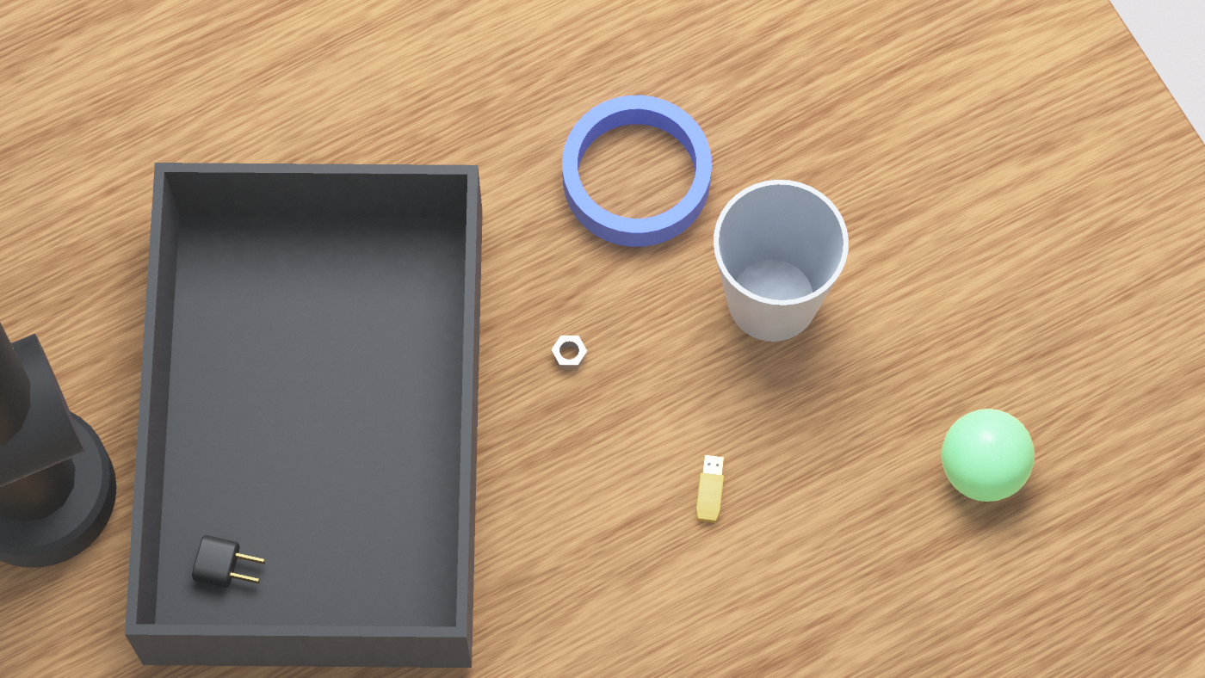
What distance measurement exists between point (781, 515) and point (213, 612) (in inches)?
13.94

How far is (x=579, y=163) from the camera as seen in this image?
1962mm

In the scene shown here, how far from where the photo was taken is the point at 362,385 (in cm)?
190.9

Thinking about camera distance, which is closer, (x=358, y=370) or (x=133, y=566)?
(x=133, y=566)

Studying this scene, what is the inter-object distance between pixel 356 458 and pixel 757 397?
0.832 ft

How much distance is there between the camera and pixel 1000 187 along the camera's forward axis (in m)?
1.96

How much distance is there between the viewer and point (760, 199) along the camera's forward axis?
1864mm

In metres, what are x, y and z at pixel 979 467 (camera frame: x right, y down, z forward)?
(0.228, 0.078, 1.840)

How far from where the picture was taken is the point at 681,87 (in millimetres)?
1982

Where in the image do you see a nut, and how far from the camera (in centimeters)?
[569, 342], 191.5 centimeters

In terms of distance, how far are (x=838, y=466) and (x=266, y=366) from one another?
0.36 meters

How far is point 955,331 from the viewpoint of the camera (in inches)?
75.76

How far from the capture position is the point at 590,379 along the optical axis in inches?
75.33

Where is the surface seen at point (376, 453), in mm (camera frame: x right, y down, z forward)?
(-141, 71, 1894)

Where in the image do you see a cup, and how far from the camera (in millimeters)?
[778,256], 1933 millimeters

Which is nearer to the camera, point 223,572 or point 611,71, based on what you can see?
point 223,572

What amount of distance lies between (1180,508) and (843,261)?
0.27 metres

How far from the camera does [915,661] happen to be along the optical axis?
1.85 metres
